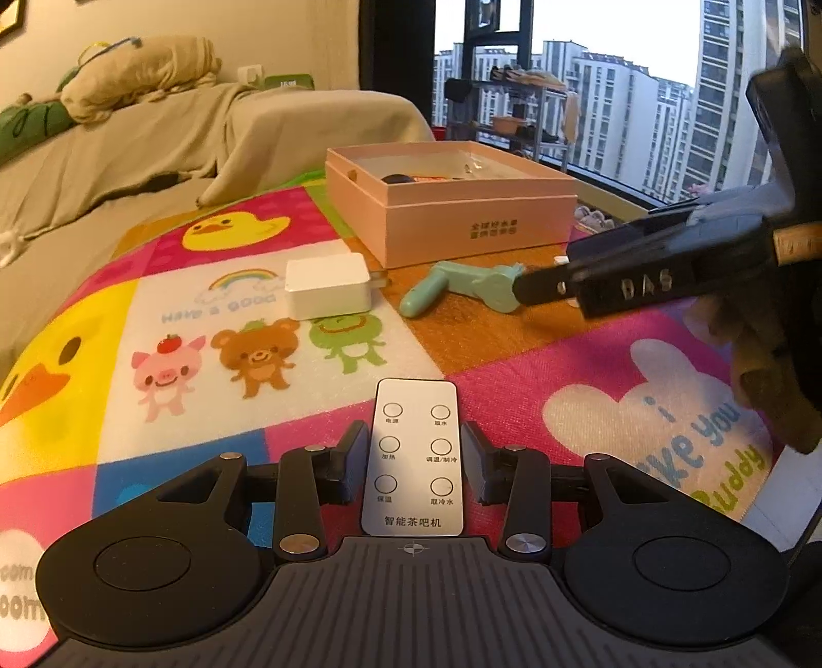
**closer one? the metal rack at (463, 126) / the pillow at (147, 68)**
the pillow

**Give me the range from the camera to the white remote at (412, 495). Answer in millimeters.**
approximately 131 mm

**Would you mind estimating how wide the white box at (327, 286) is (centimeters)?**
approximately 5.4 cm

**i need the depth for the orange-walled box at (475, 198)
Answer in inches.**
approximately 11.5 in

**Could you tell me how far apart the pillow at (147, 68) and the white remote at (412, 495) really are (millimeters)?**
approximately 1213 mm

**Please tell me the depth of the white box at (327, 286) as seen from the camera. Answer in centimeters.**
approximately 23.3 cm

